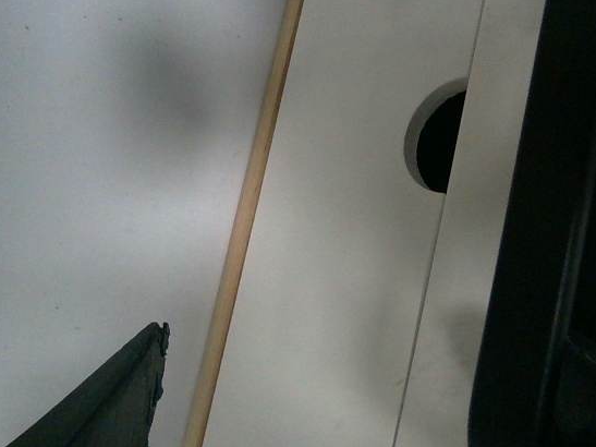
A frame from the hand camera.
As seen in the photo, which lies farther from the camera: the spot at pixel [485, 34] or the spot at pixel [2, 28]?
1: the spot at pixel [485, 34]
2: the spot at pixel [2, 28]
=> 2
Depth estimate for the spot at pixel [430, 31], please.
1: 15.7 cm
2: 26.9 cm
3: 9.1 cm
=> 1
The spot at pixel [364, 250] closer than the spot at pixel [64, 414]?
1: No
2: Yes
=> 1
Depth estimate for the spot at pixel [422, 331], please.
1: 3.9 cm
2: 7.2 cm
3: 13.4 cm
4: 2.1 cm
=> 3
